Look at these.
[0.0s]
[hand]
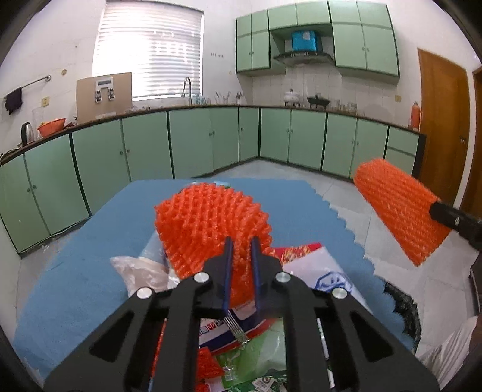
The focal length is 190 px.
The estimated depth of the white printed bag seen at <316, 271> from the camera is 16.4 centimetres.
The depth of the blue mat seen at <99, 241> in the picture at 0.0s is 26.6 centimetres.
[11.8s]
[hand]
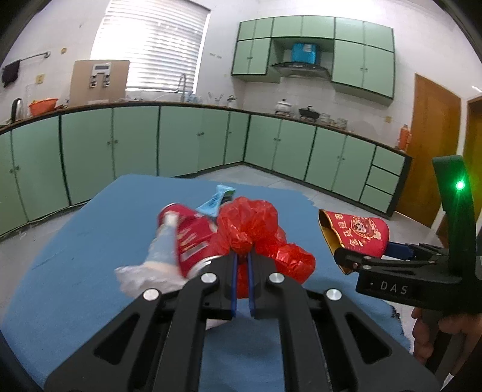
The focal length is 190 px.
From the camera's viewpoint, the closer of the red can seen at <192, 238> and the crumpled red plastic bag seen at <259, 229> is the crumpled red plastic bag.
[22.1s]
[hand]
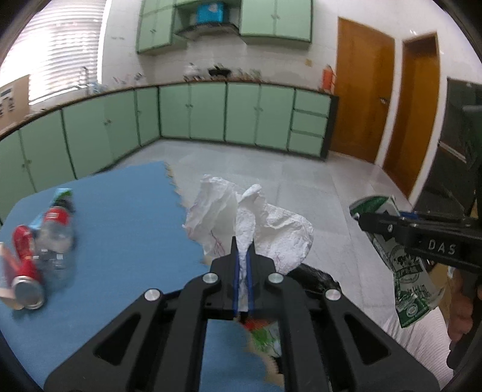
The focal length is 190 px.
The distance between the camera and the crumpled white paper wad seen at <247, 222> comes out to 12.3 centimetres.
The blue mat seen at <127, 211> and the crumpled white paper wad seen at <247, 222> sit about 23.4 centimetres from each other.
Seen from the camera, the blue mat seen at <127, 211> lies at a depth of 25.7 centimetres.
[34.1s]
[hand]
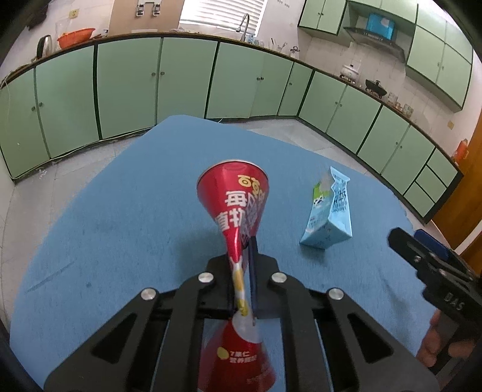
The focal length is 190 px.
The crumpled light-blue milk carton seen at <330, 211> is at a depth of 17.2 centimetres.
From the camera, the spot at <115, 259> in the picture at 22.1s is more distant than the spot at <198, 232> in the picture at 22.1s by 4.9 centimetres.
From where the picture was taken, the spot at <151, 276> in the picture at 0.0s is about 16.5 centimetres away.
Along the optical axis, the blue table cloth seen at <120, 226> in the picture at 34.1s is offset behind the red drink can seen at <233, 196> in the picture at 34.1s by 5.6 centimetres.
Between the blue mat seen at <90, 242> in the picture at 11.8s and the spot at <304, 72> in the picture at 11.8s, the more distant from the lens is the spot at <304, 72> in the picture at 11.8s.
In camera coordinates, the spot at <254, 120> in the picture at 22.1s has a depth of 187.0 centimetres.
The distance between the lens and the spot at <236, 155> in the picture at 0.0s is 224.0 centimetres.
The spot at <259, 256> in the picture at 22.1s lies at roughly 9.9 centimetres from the camera.
